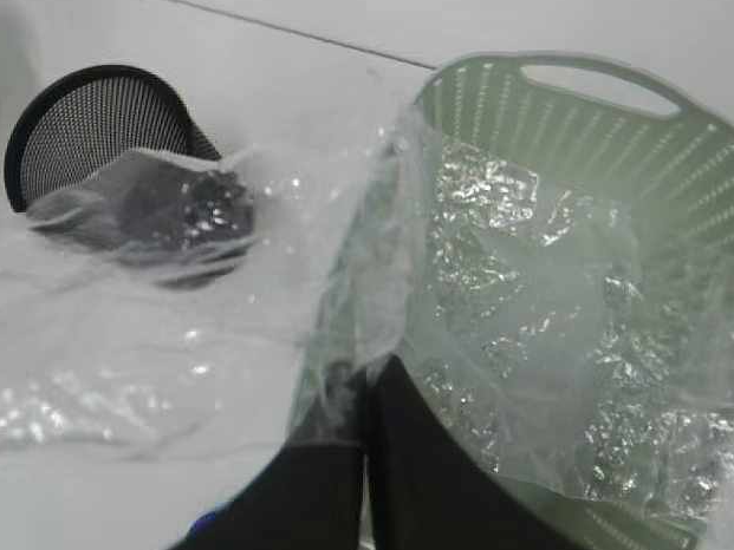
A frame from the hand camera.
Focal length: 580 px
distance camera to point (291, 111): 0.35 m.
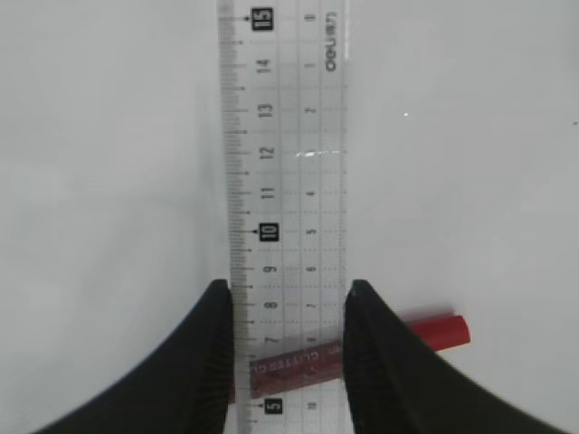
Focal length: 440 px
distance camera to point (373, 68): 0.17 m.
